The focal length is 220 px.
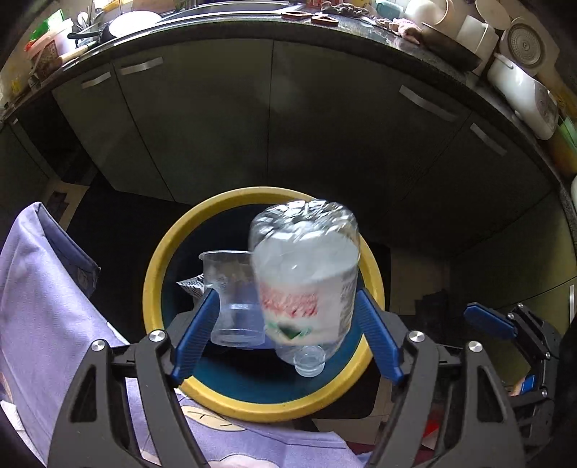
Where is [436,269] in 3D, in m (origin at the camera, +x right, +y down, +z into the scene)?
(0.752, 0.165, 0.919)

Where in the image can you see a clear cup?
[231,299]

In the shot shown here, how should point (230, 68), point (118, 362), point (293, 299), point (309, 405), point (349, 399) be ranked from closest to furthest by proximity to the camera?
point (118, 362)
point (293, 299)
point (309, 405)
point (230, 68)
point (349, 399)

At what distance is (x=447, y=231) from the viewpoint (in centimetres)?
67.3

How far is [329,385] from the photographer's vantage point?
163 millimetres

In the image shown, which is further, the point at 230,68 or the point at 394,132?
the point at 394,132

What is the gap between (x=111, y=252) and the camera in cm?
79.9

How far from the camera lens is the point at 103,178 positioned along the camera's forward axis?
0.794m

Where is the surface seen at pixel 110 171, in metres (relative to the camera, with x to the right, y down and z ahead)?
(-0.780, -0.290, 0.724)

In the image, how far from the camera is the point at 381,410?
2.096 feet

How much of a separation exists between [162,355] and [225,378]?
169 mm

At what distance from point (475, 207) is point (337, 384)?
0.698 metres

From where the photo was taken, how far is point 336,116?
0.398 m

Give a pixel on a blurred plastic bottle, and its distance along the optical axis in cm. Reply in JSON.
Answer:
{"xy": [307, 274], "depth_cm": 10.4}

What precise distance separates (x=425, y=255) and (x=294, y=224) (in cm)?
101.4

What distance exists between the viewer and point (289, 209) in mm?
128

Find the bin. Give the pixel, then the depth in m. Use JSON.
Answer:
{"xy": [153, 288], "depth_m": 0.179}

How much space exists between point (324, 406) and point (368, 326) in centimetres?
11.6

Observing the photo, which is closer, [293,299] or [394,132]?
[293,299]

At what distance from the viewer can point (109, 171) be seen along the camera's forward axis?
2.381 feet
